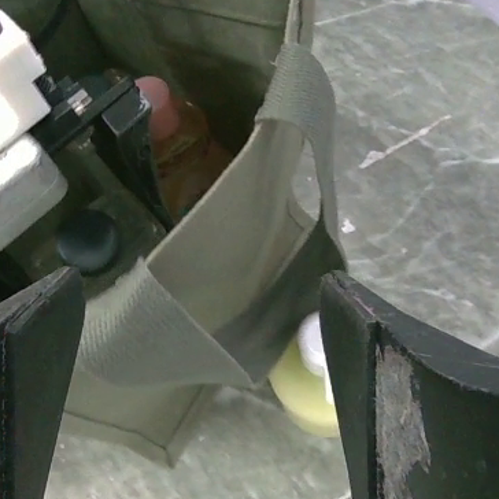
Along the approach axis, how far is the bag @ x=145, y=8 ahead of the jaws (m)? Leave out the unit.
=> 0.207
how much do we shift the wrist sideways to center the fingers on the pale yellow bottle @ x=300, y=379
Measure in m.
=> 0.051 right
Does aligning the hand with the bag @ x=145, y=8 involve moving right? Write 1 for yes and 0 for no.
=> 0
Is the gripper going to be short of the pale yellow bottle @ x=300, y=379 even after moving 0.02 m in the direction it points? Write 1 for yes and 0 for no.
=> 1
